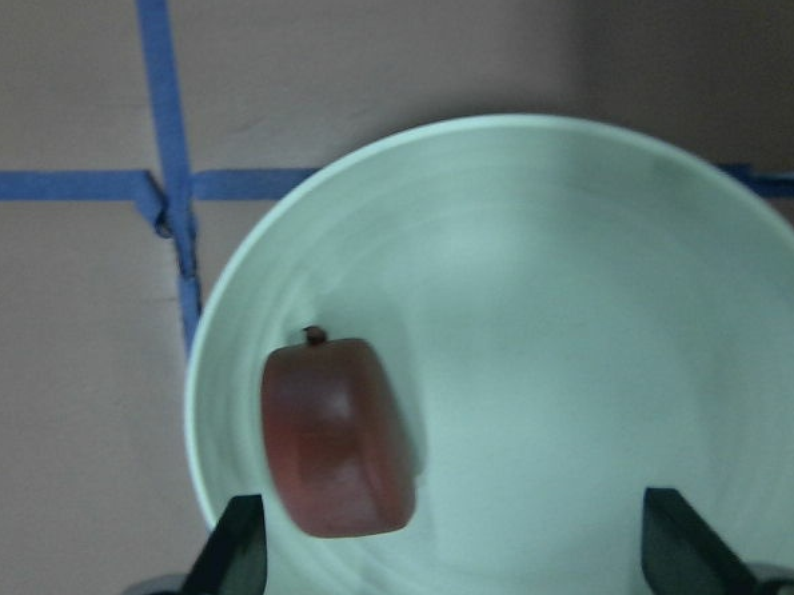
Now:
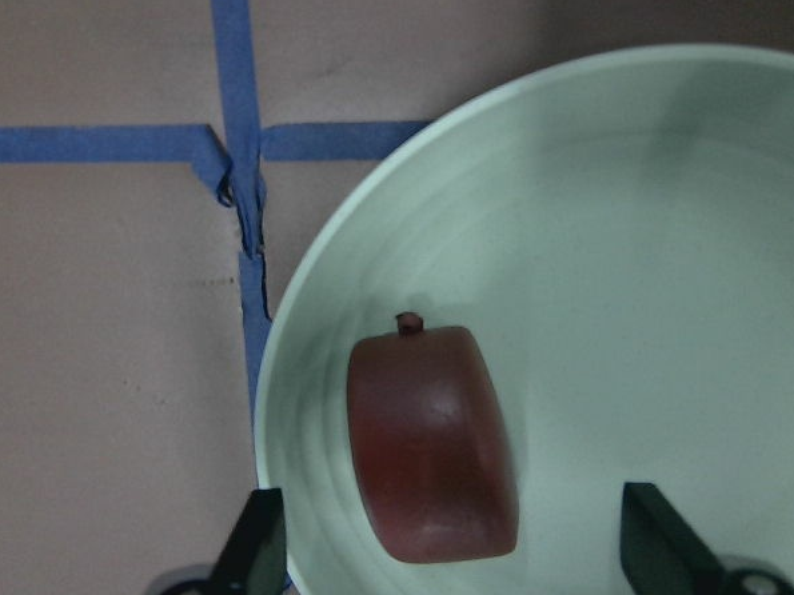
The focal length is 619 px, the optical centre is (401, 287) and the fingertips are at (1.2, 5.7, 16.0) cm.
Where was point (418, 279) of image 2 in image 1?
[327, 297]
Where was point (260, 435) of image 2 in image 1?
[192, 429]
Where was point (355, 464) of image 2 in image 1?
[268, 453]
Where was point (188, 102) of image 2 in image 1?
[131, 152]
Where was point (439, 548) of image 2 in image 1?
[338, 525]
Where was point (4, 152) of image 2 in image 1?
out of view
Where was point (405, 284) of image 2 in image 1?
[316, 302]
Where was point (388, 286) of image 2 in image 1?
[301, 303]
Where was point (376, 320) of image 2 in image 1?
[293, 331]
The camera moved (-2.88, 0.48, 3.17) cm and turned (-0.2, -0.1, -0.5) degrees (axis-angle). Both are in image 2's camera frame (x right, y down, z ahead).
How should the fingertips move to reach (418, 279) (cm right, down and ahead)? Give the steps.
Same point in image 1: (327, 297)
Lens distortion: small
Without the rotation = (327, 297) rotated by (0.2, 0.1, 0.5) degrees = (328, 294)
Shift in x = 328 - 418 = -90 px
Pixels from centre = 328 - 401 = -73 px
Depth = (focal length · move right - pixels from centre · move ahead) / shift = (619 · (-2.88) - (-73) · 3.17) / (-90) = (-1782.72 - (-231.41)) / (-90) = -1551.31 / (-90) = 17.2 cm
Right of the camera = (x - centre x) · depth / focal length = (418 - 401) · 17.2 / 619 = 0.5 cm
Down from the camera = (y - centre y) · depth / focal length = (279 - 287) · 17.2 / 619 = -0.2 cm
Offset = (right, down, depth) - fingertips = (0.5, -0.2, 17.2) - (1.2, 5.7, 16.0) = (-0.7, -5.9, 1.2) cm
If I closed now, would that point be between the fingertips? no
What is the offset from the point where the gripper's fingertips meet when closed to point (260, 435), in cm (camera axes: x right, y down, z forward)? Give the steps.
Same point in image 1: (192, 429)
Lens distortion: small
Without the rotation = (192, 429) rotated by (0.2, 0.1, 0.5) degrees = (192, 425)
Shift in x = 192 - 260 = -68 px
Pixels from centre = 192 - 401 = -209 px
Depth = (focal length · move right - pixels from centre · move ahead) / shift = (619 · (-2.88) - (-209) · 3.17) / (-68) = (-1782.72 - (-662.53)) / (-68) = -1120.19 / (-68) = 16.5 cm
Right of the camera = (x - centre x) · depth / focal length = (260 - 401) · 16.5 / 619 = -3.8 cm
Down from the camera = (y - centre y) · depth / focal length = (435 - 287) · 16.5 / 619 = 3.9 cm
Offset = (right, down, depth) - fingertips = (-3.8, 3.9, 16.5) - (1.2, 5.7, 16.0) = (-5.0, -1.8, 0.5) cm
If I closed now, would that point be between the fingertips? no
